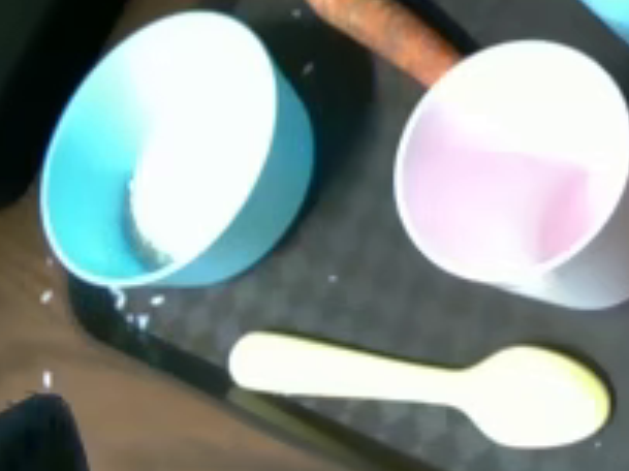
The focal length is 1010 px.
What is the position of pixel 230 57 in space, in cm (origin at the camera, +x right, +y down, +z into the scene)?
(-3.4, -7.7, 44.6)

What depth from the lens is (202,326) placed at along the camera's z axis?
1.490 feet

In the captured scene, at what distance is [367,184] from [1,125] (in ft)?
0.64

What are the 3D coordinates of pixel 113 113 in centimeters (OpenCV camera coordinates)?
(-8.6, -5.5, 47.2)

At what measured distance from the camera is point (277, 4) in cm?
49.2

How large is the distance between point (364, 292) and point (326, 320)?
19mm

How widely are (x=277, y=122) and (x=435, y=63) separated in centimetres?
6.7

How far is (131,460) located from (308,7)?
210 millimetres

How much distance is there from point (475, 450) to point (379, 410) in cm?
4.3

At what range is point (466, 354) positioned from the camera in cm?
37.9

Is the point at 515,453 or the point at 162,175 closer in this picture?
the point at 515,453

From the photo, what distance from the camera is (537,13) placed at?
1.330 ft

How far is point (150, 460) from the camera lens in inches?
17.75

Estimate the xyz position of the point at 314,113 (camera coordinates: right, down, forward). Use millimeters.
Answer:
(1, -55, 457)

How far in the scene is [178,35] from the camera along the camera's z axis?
0.45 metres

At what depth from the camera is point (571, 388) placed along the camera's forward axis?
1.134 feet

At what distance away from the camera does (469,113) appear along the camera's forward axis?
0.32 meters

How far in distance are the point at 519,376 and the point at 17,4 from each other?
0.39m

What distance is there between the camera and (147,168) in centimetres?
48.4
